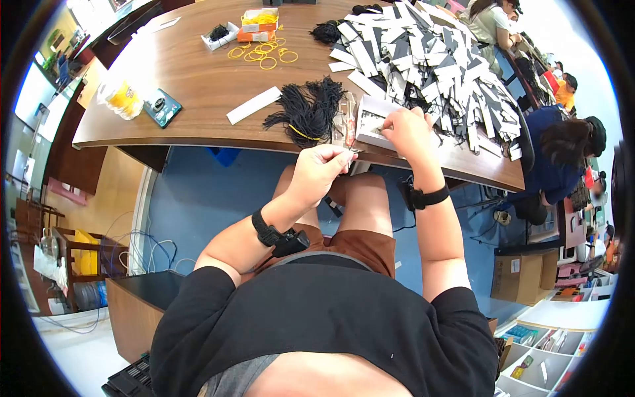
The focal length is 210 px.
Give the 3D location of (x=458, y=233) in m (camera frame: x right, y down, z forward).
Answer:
(0.258, 0.075, 0.301)

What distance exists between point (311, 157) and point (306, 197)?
0.057 meters

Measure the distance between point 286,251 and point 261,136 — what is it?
22.6cm

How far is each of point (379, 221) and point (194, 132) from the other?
51.1 cm

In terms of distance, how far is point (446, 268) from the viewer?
298mm

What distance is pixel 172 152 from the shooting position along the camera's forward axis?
1.080m

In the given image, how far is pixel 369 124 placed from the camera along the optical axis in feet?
1.339

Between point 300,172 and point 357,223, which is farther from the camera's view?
point 357,223

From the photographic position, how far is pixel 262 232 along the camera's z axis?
1.020 ft

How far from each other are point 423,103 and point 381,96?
107mm

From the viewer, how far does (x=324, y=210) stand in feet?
3.640

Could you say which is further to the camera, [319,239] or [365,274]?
[319,239]

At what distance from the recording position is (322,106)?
0.389m

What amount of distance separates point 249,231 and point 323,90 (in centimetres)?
31.6

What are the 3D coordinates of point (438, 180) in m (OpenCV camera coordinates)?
(0.207, -0.021, 0.304)

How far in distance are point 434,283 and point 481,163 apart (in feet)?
1.221

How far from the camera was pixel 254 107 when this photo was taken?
1.282ft

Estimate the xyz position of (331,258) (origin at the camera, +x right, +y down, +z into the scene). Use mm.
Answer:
(34, 158, 467)

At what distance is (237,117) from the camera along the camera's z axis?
38.6cm

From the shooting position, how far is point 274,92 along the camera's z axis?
40.6cm
